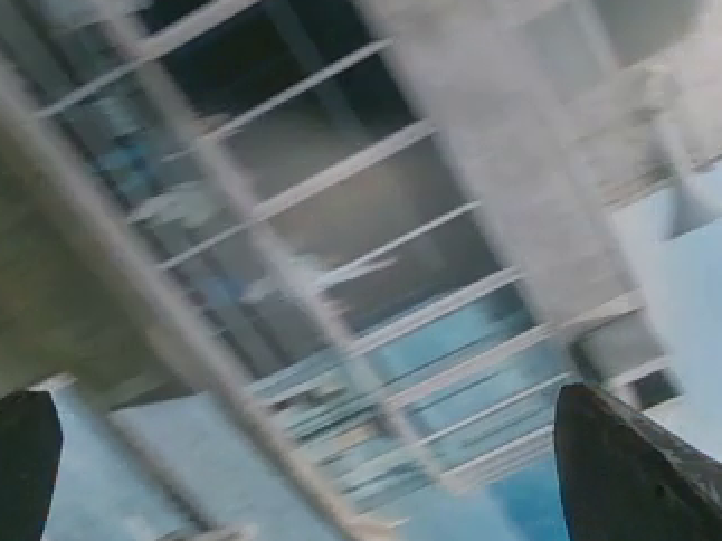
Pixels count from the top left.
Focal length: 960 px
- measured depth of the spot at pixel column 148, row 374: 0.200 m.
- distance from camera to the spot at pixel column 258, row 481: 0.217 m.
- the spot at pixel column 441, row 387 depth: 0.205 m.
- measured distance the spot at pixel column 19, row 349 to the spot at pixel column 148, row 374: 0.026 m.
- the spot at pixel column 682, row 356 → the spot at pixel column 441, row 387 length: 0.051 m.
